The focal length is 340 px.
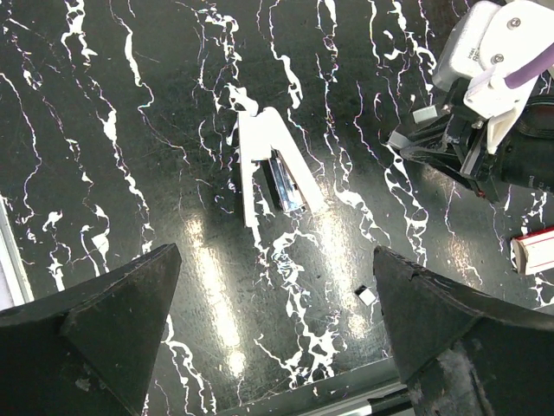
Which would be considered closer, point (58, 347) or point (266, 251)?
point (58, 347)

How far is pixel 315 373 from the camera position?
0.348 m

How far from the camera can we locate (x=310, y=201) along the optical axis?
0.311 meters

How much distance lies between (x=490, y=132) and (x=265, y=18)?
0.234 metres

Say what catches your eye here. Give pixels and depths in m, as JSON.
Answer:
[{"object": "glossy black table", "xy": [216, 260], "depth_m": 0.331}, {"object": "stapler", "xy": [260, 135], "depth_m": 0.302}]

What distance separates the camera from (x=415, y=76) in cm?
34.5

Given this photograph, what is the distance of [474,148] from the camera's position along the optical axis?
0.215 m

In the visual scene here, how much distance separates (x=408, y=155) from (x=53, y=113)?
0.339 m

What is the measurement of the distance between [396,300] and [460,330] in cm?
4.2

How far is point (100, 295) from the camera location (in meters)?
0.088

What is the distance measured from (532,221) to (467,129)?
0.751 ft

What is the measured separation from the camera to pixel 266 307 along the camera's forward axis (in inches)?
13.34

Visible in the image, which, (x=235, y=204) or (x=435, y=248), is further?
(x=435, y=248)

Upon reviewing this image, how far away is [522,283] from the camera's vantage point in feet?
1.214

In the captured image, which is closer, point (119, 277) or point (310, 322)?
point (119, 277)

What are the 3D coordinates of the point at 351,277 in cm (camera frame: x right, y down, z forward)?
(7.5, 6.8, 34.7)

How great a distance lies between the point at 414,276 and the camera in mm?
107

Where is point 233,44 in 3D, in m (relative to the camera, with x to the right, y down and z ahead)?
(-0.043, -0.160, 0.323)
